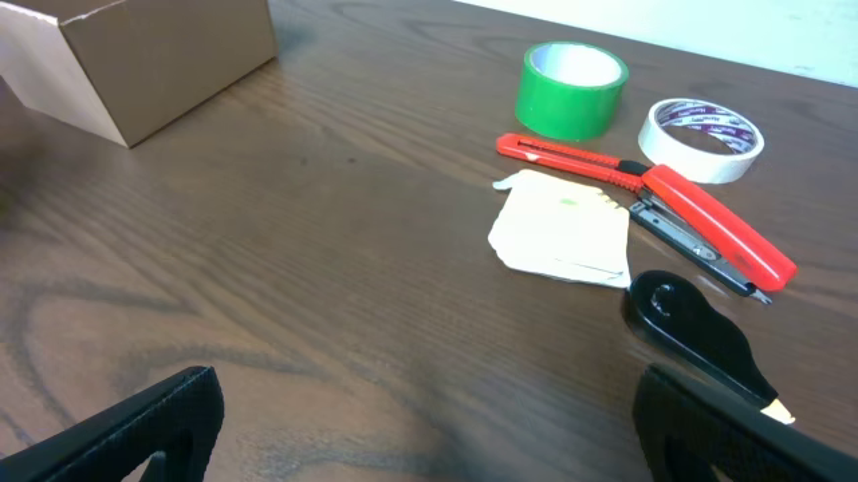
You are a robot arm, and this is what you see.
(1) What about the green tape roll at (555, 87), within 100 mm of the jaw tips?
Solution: No
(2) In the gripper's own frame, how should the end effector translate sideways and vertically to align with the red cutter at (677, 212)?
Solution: Right 163 mm / down 29 mm
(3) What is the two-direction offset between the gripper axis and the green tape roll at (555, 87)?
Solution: Right 103 mm / up 38 mm
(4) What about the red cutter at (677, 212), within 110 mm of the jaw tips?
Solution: No
